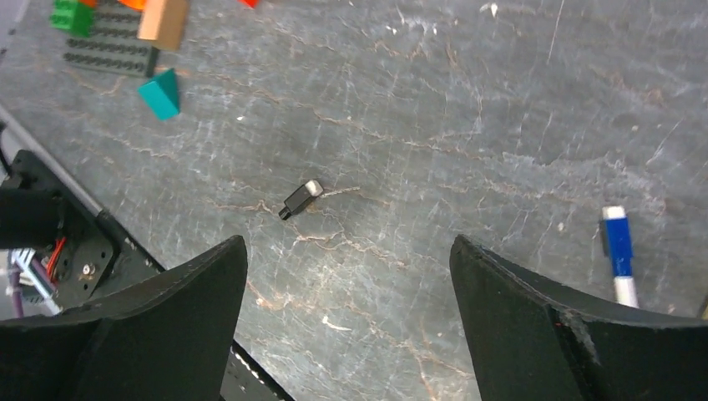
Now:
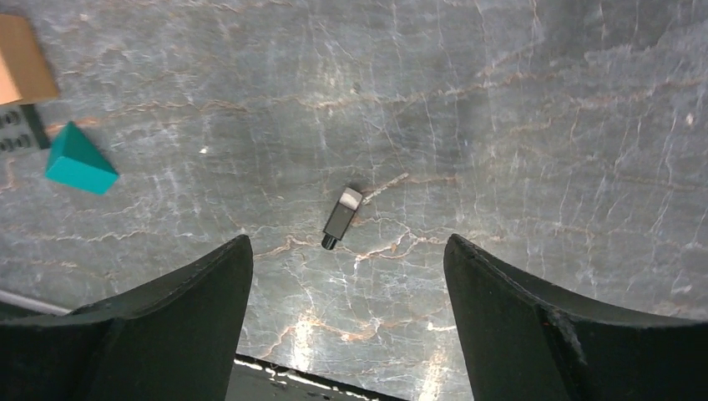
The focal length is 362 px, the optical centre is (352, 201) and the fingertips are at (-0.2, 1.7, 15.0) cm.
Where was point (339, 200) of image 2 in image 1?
[304, 184]
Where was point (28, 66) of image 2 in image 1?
[171, 27]
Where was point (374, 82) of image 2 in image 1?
[364, 117]
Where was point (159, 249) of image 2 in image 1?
[173, 174]
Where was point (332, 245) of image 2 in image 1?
[286, 216]
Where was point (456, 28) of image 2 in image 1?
[428, 104]
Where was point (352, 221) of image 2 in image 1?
[308, 206]
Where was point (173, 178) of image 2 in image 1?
[210, 128]
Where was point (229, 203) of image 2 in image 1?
[235, 160]
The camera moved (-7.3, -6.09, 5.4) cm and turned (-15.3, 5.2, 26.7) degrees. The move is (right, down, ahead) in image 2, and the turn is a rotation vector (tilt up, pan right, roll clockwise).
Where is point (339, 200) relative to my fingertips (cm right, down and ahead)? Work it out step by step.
Match in image 1: (304, 184)
Lens distortion: small
With the camera's turn undone = (304, 184) rotated by (15.3, -5.2, -26.7) degrees = (243, 119)
Parallax in x = 243 − 339 = -96 px
Pixels from centre = 243 − 352 = -109 px
Depth = (focal length × move right − pixels from centre × move ahead) ÷ parallax = (362 × (-7.3) − (-109) × 5.4) ÷ (-96) = (-2642.6 − (-588.6)) ÷ (-96) = -2054 ÷ (-96) = 21.4 cm
Right of the camera = (x − centre x) × depth ÷ focal length = (339 − 352) × 21.4 ÷ 362 = -0.8 cm
Down from the camera = (y − centre y) × depth ÷ focal length = (200 − 201) × 21.4 ÷ 362 = -0.1 cm
From the fingertips = (right, down, depth) − fingertips = (-0.8, -0.1, 21.4) − (-0.2, 1.7, 15.0) = (-0.6, -1.8, 6.4) cm
Is that point where the fingertips would close? no
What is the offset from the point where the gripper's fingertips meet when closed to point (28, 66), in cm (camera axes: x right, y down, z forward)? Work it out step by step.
Match in image 1: (171, 27)
Lens distortion: small
With the camera's turn undone = (171, 27) rotated by (15.3, -5.2, -26.7) degrees = (-3, 15)
Parallax in y = 15 − 66 = -51 px
Pixels from centre = 15 − 201 = -186 px
Depth = (focal length × move down − pixels from centre × move ahead) ÷ parallax = (362 × (-6.09) − (-186) × 5.4) ÷ (-51) = (-2204.58 − (-1004.4)) ÷ (-51) = -1200.18 ÷ (-51) = 23.5 cm
Right of the camera ≈ -21.2 cm
Down from the camera ≈ -8.9 cm
From the fingertips = (right, down, depth) − fingertips = (-21.2, -8.9, 23.5) − (-0.2, 1.7, 15.0) = (-21.0, -10.6, 8.5) cm
Is that point where the fingertips would close? no
